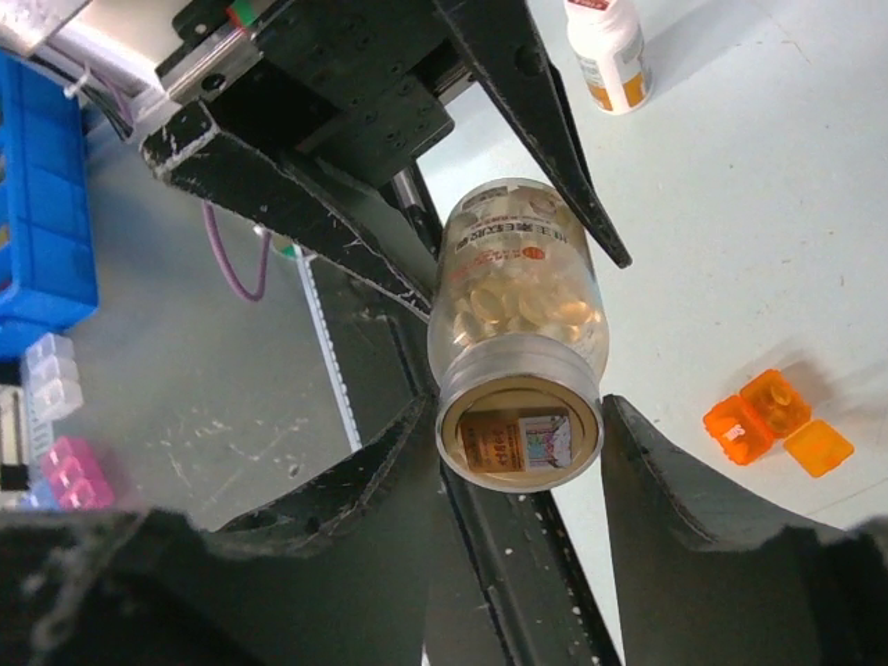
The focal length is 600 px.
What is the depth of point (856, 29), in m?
0.433
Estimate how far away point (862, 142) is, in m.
0.413
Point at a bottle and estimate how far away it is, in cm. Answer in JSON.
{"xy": [518, 333], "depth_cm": 13.8}
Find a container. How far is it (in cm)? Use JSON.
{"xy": [20, 294], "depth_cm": 56.9}
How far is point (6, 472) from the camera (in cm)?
59.9
